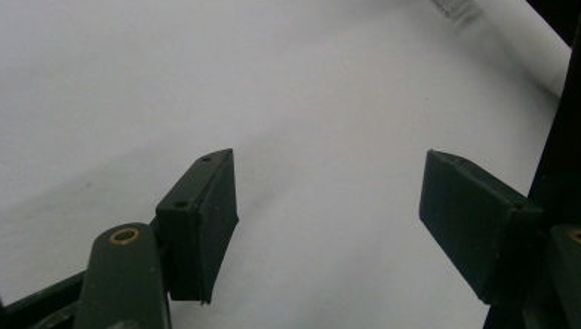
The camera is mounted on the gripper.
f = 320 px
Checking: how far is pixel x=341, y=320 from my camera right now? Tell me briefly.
In camera coordinates, pixel x=341, y=320 has a depth of 14.8 centimetres.
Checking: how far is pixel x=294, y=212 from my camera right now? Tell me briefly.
In camera coordinates, pixel x=294, y=212 has a depth of 16.1 centimetres.
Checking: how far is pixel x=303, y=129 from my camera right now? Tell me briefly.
In camera coordinates, pixel x=303, y=129 has a depth of 18.6 centimetres.
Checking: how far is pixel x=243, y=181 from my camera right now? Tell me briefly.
In camera coordinates, pixel x=243, y=181 has a depth of 15.7 centimetres.
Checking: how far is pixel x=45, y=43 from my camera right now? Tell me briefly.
In camera coordinates, pixel x=45, y=43 has a depth of 14.4 centimetres.
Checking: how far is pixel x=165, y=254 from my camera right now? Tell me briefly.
In camera coordinates, pixel x=165, y=254 has a depth of 7.0 centimetres.
